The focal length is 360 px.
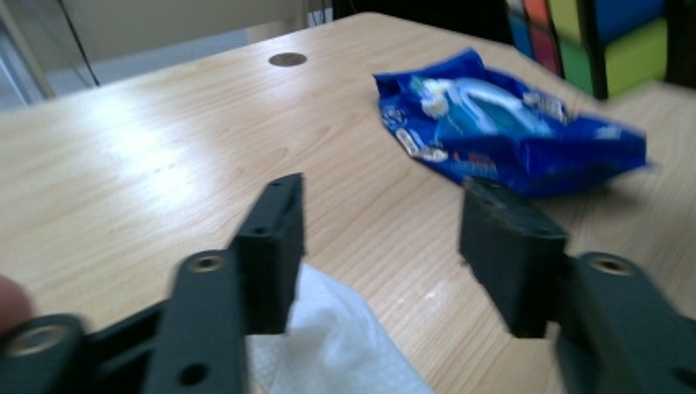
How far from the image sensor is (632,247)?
0.221m

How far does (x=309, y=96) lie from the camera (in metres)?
0.378

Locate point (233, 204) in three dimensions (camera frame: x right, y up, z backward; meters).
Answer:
(-0.080, -0.005, -0.249)

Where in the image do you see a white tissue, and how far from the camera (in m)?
(335, 348), 0.132 m

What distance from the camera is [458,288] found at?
0.651 ft

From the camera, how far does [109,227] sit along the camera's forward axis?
0.231 m

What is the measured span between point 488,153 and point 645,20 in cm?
14.8

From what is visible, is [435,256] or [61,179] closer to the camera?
[435,256]

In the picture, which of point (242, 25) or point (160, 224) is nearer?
point (160, 224)

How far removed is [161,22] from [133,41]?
5.05 inches

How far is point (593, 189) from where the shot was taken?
0.862 feet

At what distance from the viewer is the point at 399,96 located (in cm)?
33.6

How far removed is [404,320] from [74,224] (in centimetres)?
22.0

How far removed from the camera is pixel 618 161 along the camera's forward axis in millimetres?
238

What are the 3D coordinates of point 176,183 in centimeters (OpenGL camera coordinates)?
(-12.8, 1.1, -26.6)

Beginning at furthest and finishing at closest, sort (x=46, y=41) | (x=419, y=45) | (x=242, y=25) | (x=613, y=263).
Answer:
(x=242, y=25), (x=46, y=41), (x=419, y=45), (x=613, y=263)

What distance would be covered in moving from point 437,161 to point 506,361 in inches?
5.95

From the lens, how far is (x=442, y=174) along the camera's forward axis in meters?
0.275
